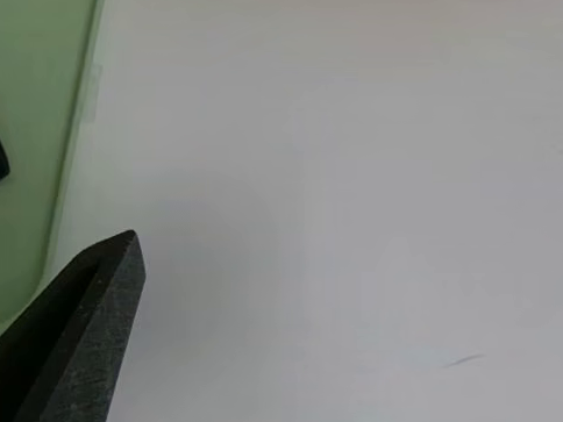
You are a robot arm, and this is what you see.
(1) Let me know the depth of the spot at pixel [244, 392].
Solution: 34.7 centimeters
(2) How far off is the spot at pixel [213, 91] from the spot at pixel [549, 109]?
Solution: 18.7 centimeters
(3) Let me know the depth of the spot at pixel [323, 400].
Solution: 35.1 centimeters
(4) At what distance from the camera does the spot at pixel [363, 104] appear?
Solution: 40.4 centimeters
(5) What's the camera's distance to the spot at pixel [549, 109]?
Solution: 42.2 centimeters
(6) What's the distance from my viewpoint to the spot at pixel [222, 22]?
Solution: 40.5 centimeters
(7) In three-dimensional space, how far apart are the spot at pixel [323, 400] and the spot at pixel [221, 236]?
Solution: 9.2 centimeters
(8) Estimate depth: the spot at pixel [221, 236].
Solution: 36.9 centimeters
